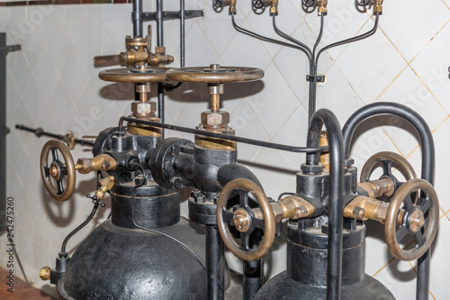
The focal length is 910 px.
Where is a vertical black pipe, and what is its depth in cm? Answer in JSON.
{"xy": [425, 162], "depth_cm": 225.2}
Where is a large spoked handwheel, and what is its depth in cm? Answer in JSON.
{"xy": [245, 220], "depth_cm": 213.1}
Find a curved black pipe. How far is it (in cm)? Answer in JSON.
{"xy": [333, 192], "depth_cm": 208.8}
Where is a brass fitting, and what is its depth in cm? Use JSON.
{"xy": [288, 209], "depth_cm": 217.3}
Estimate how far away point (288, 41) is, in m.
2.884
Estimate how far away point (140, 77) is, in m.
2.745
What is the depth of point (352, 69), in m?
2.706
